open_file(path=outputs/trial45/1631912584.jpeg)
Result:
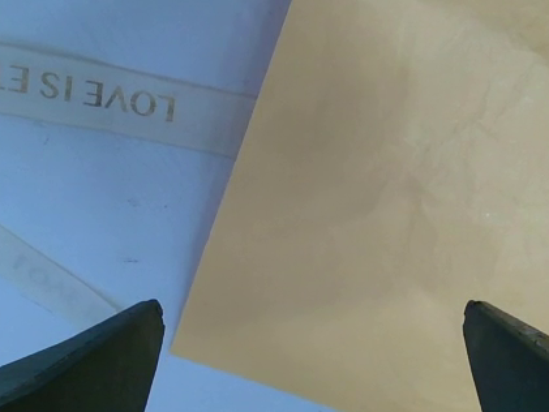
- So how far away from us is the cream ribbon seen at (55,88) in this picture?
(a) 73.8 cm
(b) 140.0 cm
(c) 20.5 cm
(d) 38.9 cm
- c
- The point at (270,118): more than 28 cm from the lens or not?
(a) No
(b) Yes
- a
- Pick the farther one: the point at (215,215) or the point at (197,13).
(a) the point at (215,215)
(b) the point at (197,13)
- a
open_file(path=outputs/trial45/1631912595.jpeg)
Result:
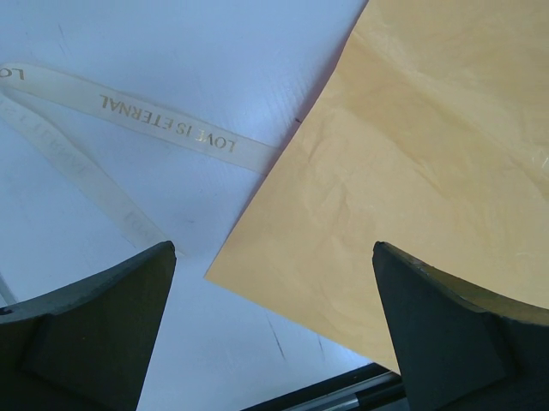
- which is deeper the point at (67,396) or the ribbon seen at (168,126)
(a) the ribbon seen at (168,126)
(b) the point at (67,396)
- a
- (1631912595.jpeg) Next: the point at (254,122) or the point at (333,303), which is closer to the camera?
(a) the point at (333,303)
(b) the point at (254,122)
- b
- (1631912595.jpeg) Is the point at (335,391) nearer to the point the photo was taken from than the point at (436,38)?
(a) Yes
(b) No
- b
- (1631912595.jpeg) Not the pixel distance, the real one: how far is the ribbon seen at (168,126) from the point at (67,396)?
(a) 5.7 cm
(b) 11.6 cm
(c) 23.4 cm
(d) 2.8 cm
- c
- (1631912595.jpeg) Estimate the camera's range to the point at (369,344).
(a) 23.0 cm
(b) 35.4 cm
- b
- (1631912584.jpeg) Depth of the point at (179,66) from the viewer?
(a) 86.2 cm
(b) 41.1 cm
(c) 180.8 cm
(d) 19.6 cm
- d
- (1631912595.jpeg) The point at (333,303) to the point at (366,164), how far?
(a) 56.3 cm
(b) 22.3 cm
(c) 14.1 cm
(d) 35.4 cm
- c
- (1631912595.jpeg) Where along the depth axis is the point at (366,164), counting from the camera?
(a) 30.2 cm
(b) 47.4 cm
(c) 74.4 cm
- a
